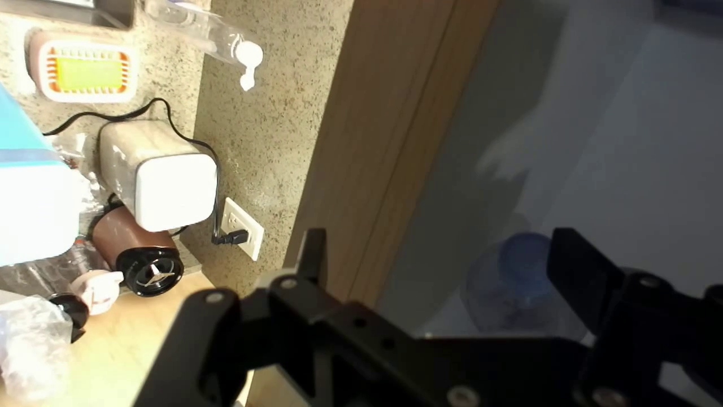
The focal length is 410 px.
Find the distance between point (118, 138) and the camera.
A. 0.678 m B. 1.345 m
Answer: A. 0.678 m
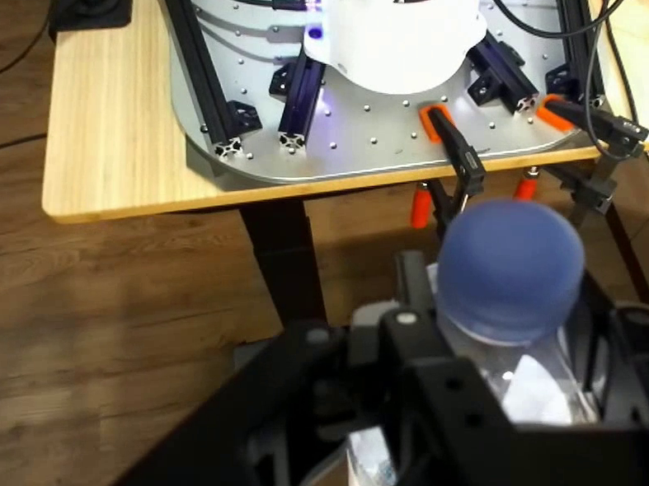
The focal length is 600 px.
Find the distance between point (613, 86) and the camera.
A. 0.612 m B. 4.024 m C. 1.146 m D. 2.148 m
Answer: A. 0.612 m
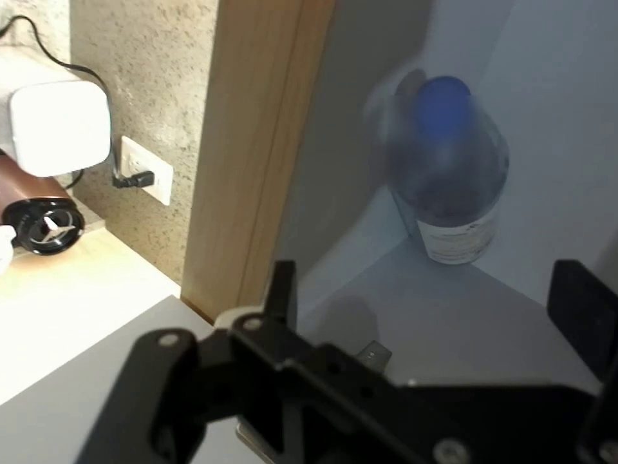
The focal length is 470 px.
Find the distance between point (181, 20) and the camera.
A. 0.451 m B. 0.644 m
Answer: B. 0.644 m
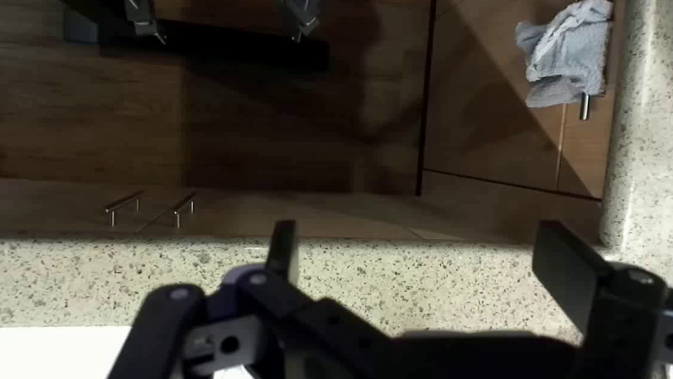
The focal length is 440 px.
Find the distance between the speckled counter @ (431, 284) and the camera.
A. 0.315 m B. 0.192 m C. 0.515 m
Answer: C. 0.515 m
